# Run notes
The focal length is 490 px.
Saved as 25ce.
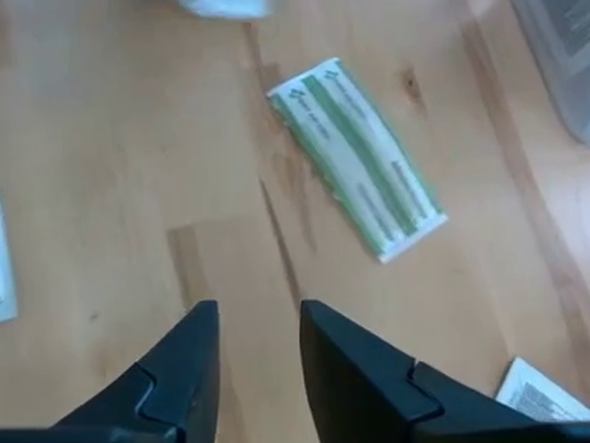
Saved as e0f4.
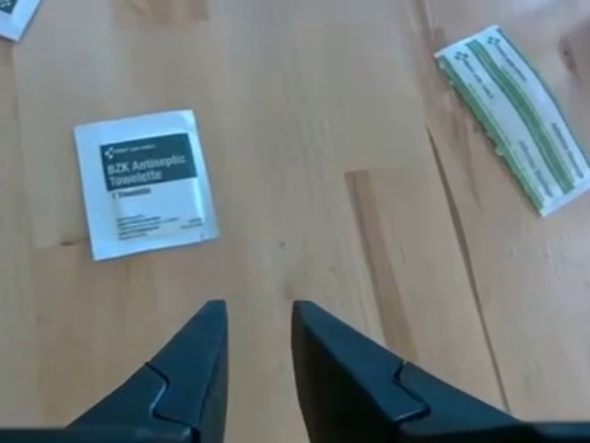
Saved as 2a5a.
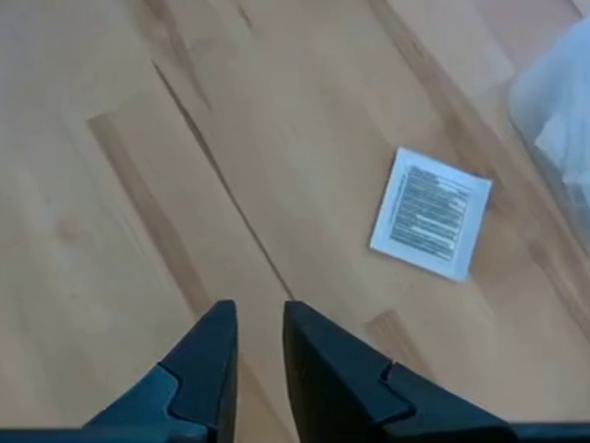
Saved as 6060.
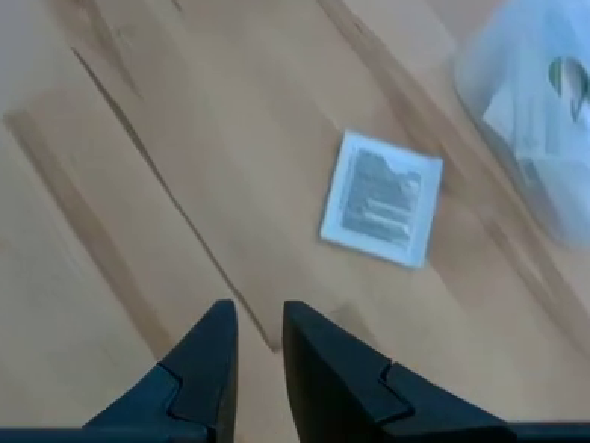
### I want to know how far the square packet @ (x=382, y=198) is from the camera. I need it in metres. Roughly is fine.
0.23 m

